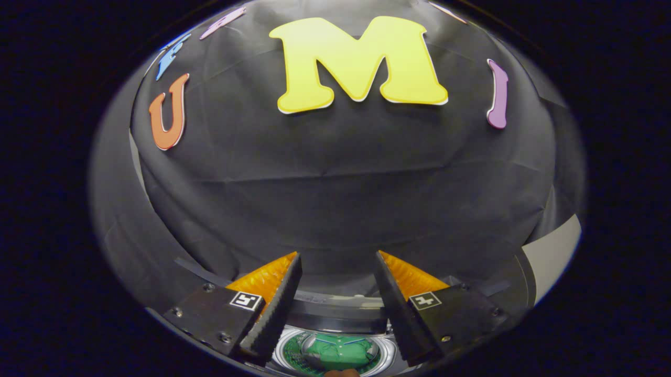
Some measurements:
[request] The surface at (425, 154) and the black cloth wall at (335, 199): distance, in inches?
[reply] Somewhere around 9.9 inches.
[request] Tell me the distance between the camera and the black cloth wall at (335, 199). Give it in inches.
[reply] Maybe 16.7 inches.
[request] From the camera's viewpoint, is the surface at (425, 154) closer in than the surface at (428, 201)? (Y/N)
[reply] Y
[request] The surface at (390, 296) is how far from the camera, in inches?
[reply] The surface at (390, 296) sits about 3.5 inches away.
[request] Tell me: the surface at (317, 259) or the surface at (414, 186), which is nearer the camera?
[reply] The surface at (414, 186), by the look of it.
[request] What's the z-distance of the surface at (475, 233) from the camera, in inches?
[reply] Its depth is about 19.0 inches.
[request] Depth of the surface at (410, 232) from the viewer, in inches?
[reply] Around 19.2 inches.
[request] need distance the surface at (390, 296) to the surface at (317, 259)
Give it in inches.
[reply] I'd say 22.7 inches.
